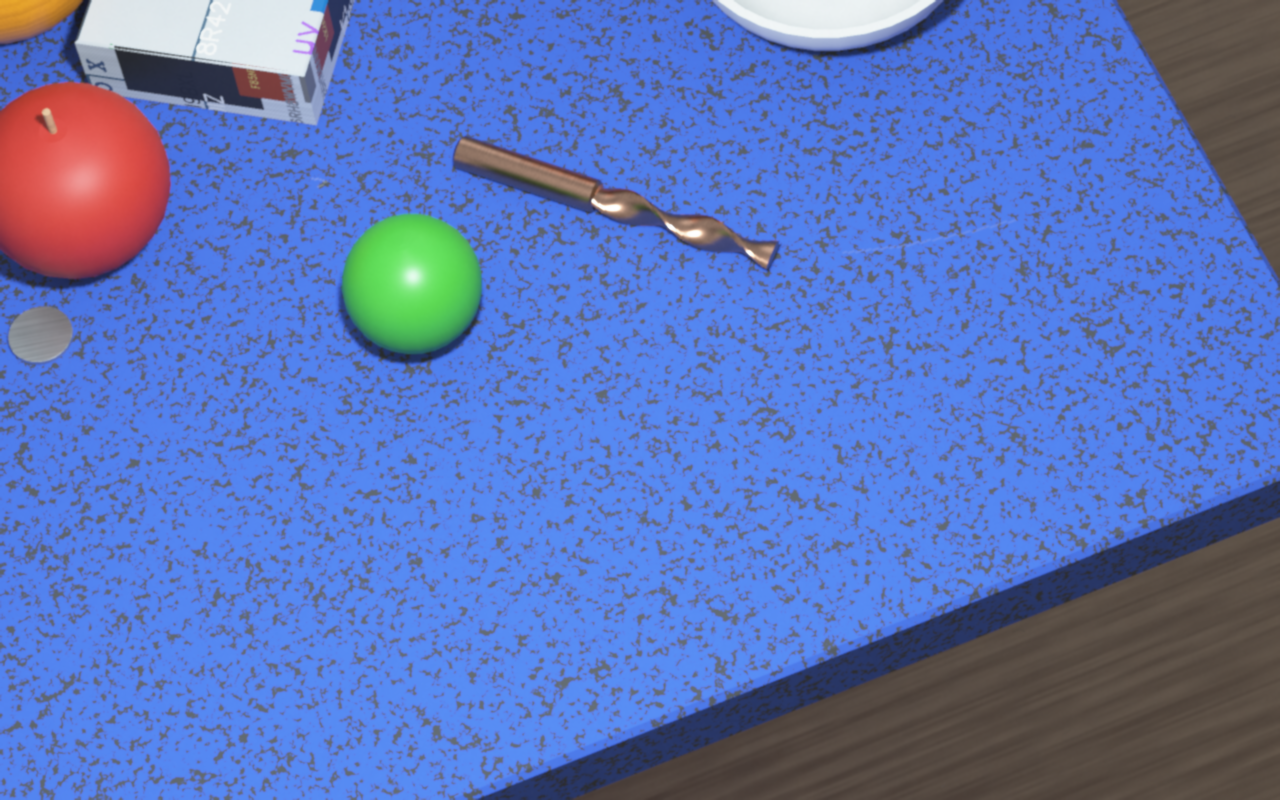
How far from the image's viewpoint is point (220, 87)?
1.170 metres

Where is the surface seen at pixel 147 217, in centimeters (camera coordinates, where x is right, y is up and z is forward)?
(-15.1, 5.6, 112.8)

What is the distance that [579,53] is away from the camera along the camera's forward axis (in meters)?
1.186

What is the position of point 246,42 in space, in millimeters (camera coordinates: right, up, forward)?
(-124, 113, 1161)

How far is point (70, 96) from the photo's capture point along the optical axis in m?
1.125

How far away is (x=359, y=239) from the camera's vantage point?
1.116 meters

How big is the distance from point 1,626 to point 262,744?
0.090 m

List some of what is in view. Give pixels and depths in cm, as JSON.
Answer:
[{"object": "coin", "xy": [40, 335], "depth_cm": 114.5}]

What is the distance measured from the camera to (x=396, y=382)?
1.131m

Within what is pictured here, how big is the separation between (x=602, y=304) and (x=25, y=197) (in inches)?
7.04

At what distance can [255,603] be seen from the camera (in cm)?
109.7

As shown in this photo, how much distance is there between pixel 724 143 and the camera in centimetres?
116.5

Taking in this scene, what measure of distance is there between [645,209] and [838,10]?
9.8cm

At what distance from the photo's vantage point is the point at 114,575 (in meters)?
1.104

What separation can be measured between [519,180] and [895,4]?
0.445ft

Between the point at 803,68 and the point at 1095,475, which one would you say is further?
the point at 803,68
